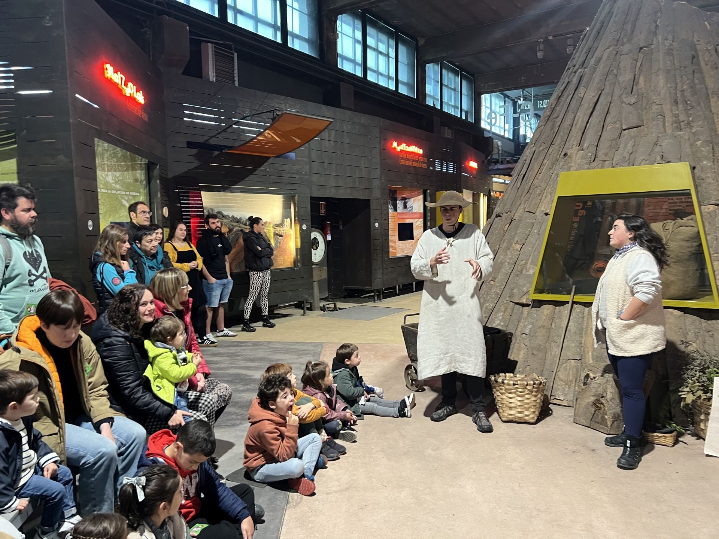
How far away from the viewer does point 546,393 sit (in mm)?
4891

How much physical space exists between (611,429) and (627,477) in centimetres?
71

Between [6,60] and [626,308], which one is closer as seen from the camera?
[626,308]

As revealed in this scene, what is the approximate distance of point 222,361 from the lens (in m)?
6.60

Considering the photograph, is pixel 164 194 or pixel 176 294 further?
pixel 164 194

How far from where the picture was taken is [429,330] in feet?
15.4

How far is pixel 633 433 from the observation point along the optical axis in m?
3.71

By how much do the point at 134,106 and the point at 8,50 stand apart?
202 centimetres

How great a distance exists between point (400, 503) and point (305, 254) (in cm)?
762

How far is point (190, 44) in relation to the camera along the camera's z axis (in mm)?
9406

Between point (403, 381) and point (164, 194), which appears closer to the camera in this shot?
point (403, 381)

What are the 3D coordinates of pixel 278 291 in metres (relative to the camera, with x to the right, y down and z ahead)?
(-1.50, 0.40, 9.96)

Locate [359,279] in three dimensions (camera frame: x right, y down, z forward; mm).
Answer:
(4, 223, 12594)

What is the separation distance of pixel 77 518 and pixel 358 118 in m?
10.4

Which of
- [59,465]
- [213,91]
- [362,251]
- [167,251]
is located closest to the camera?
[59,465]

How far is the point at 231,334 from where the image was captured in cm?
826

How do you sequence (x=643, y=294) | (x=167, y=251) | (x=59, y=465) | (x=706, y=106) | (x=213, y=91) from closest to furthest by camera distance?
1. (x=59, y=465)
2. (x=643, y=294)
3. (x=706, y=106)
4. (x=167, y=251)
5. (x=213, y=91)

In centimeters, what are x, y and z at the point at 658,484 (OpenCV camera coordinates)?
(188, 136, 340)

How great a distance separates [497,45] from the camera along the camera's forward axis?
14.9 metres

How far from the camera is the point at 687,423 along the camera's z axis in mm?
4215

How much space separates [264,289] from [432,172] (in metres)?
6.90

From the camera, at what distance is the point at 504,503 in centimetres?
321

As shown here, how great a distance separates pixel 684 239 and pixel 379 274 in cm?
819
